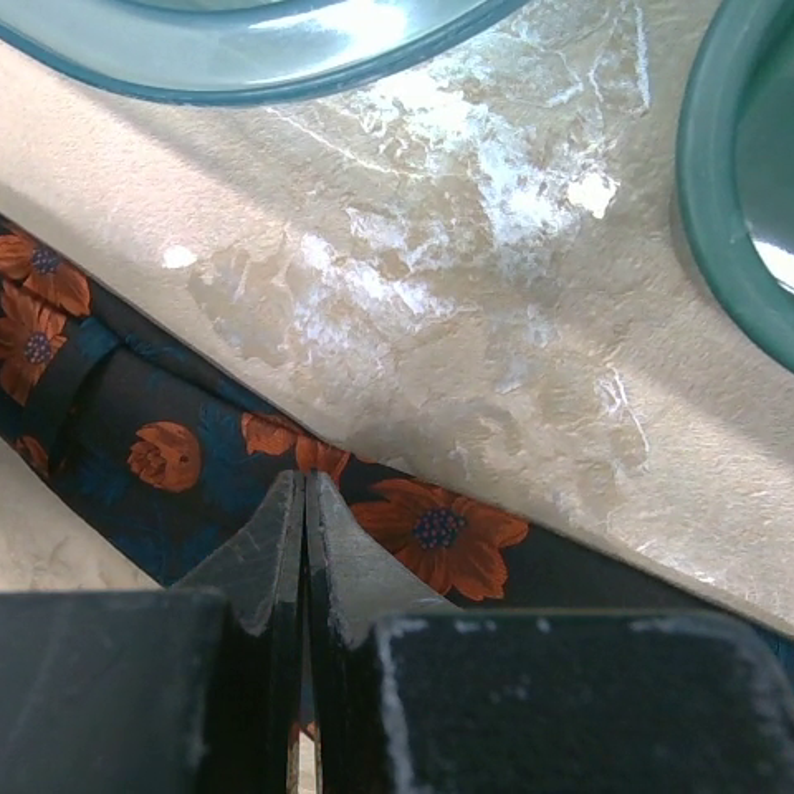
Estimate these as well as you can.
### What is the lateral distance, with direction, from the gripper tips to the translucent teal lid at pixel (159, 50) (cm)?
left by 2.1

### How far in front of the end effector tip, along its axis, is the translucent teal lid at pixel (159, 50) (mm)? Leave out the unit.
18

